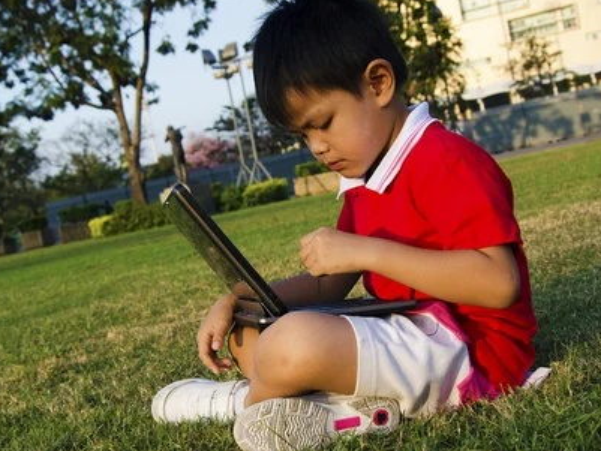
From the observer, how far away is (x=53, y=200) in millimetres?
45582

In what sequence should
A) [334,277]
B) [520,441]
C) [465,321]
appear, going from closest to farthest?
[520,441]
[465,321]
[334,277]

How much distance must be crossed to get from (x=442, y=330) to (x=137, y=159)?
2317 cm

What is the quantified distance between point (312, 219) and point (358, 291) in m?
7.78

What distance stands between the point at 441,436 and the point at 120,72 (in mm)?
21852

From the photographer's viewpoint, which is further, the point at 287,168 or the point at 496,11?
the point at 496,11

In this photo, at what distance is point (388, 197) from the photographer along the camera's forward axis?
203cm

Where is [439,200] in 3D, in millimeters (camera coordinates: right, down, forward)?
(317, -58, 1844)

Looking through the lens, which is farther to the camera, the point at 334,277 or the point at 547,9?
the point at 547,9

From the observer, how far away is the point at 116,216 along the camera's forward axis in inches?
975

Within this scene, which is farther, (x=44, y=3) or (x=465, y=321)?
(x=44, y=3)

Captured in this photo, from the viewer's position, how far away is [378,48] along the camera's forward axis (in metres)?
1.95

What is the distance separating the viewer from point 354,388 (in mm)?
1799

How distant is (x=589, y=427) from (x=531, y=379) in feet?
1.40

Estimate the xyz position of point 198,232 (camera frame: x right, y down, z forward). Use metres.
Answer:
(-0.24, 0.02, 1.88)

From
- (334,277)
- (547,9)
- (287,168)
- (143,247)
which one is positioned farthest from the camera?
(547,9)

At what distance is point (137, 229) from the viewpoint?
79.0 feet

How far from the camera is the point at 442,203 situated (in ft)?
6.02

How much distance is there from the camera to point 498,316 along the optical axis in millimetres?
1918

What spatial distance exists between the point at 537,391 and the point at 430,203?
20.5 inches

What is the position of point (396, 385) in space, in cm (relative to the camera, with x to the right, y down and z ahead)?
(21, 36, 181)

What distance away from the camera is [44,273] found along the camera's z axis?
473 inches

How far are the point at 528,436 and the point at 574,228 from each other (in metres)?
3.95
